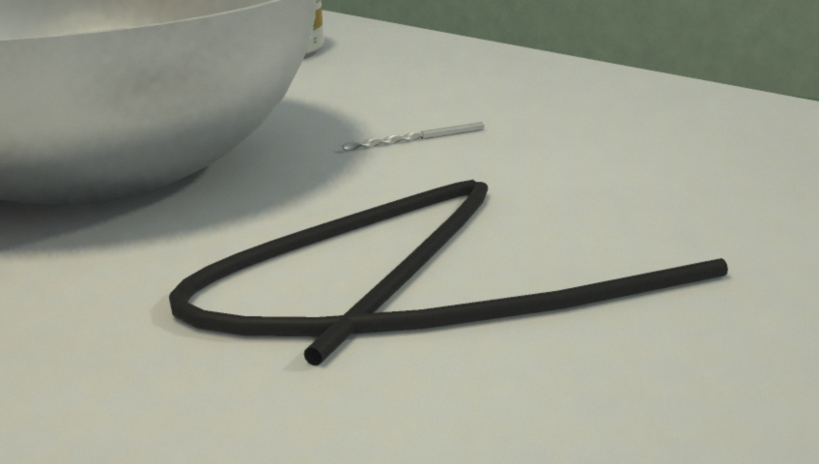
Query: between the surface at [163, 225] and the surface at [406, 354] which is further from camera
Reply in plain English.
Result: Between the surface at [163, 225] and the surface at [406, 354], the greater distance from the camera belongs to the surface at [163, 225].
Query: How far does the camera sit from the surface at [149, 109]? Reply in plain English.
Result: The surface at [149, 109] has a depth from the camera of 30.9cm.
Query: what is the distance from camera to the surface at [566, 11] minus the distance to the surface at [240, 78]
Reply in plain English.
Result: The camera's distance to the surface at [566, 11] is greater than its distance to the surface at [240, 78] by 317.1cm.
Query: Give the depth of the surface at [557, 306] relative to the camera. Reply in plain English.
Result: The distance from the camera to the surface at [557, 306] is 26.2cm.
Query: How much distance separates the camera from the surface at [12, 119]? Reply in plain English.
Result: The distance between the lens and the surface at [12, 119] is 29.6cm.
